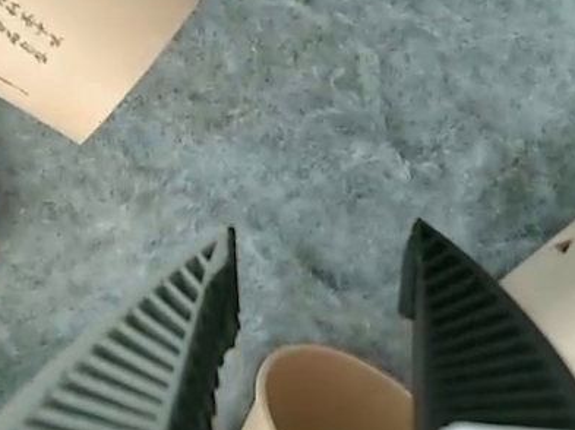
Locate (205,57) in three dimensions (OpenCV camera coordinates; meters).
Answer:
(-0.025, -0.047, 0.196)

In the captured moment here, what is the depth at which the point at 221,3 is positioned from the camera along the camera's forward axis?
0.193 meters

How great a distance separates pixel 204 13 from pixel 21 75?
6.4cm

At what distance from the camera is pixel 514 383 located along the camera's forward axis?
90mm

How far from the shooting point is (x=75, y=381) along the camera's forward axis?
9.3 centimetres

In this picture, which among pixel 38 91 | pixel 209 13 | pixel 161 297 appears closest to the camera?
pixel 161 297

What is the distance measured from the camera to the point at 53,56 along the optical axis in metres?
0.144

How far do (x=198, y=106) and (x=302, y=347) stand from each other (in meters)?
0.083

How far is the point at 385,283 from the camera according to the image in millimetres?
215

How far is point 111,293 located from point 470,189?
0.119 metres

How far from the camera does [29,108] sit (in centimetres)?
15.7

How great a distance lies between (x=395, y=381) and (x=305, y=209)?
0.065 meters

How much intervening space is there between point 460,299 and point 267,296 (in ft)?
0.371

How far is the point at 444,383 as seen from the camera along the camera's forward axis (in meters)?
0.092

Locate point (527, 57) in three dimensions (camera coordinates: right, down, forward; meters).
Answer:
(0.073, -0.048, 0.197)

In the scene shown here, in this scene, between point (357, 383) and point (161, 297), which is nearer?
point (161, 297)

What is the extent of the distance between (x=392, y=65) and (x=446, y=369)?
0.123m

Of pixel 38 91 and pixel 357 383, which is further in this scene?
pixel 357 383

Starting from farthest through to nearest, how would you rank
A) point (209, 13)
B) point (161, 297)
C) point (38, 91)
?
point (209, 13) → point (38, 91) → point (161, 297)

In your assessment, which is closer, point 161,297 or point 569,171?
point 161,297

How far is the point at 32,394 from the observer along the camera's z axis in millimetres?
90

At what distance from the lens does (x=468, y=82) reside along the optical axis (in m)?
0.199

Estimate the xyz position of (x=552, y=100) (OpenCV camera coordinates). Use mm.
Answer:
(82, -36, 201)
